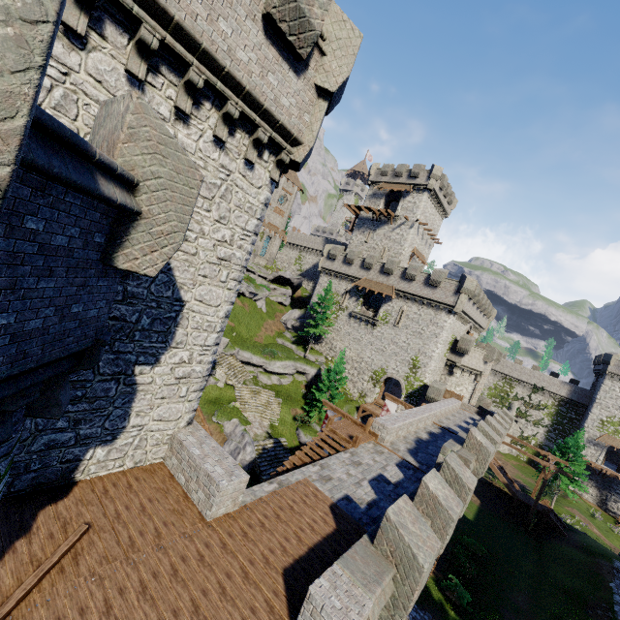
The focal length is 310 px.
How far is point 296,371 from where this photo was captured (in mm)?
37656

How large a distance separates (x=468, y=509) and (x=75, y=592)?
130ft

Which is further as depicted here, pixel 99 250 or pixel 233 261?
pixel 233 261

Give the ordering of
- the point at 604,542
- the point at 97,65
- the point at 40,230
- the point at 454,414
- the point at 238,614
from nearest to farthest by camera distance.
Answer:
the point at 40,230 < the point at 97,65 < the point at 238,614 < the point at 454,414 < the point at 604,542

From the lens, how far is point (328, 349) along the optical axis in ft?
140

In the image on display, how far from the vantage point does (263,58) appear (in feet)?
24.5

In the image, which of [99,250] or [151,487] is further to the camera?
[151,487]

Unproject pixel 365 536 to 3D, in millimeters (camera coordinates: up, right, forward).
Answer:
(-5749, 1416, 7879)

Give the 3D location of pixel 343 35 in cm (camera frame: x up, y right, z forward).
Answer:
(770, 94, 869)

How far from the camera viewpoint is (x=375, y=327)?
39562 millimetres

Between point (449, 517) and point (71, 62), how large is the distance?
1400cm

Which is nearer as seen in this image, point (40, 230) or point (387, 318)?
point (40, 230)

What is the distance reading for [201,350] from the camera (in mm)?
9211

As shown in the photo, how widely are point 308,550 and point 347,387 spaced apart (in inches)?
1270

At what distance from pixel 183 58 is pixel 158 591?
1051 centimetres

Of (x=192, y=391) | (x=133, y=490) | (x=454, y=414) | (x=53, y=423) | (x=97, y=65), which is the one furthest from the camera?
(x=454, y=414)

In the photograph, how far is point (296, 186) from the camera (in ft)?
178

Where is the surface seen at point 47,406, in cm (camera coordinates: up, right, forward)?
(-147, -401, 474)

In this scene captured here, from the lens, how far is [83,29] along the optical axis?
522cm

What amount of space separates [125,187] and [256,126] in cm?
518

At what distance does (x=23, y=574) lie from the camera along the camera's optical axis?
5.42 metres

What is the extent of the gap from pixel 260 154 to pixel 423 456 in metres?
16.9

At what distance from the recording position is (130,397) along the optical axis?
801 cm
